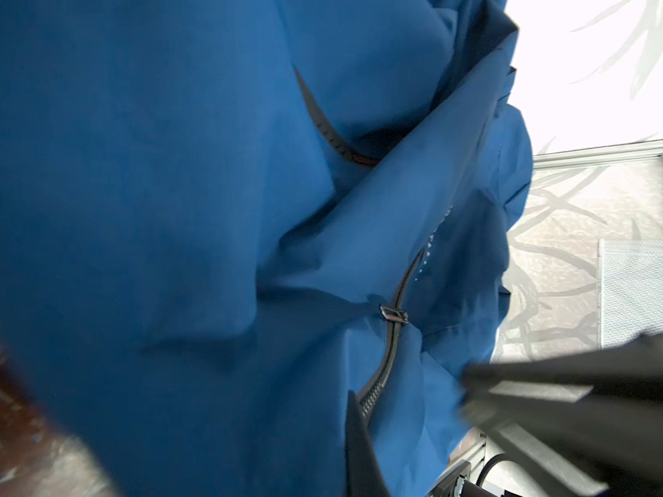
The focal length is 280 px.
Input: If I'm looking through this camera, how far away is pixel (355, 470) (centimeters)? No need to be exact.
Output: Depth: 6 cm.
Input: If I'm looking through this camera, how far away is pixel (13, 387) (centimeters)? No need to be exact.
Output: Depth: 8 cm.
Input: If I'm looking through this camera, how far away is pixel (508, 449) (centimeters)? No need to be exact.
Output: Depth: 11 cm.
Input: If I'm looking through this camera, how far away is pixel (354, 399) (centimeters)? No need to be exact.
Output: Depth: 9 cm.
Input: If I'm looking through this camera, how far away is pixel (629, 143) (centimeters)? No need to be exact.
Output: Depth: 69 cm.
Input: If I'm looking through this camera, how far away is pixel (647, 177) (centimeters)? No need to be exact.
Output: Depth: 67 cm.
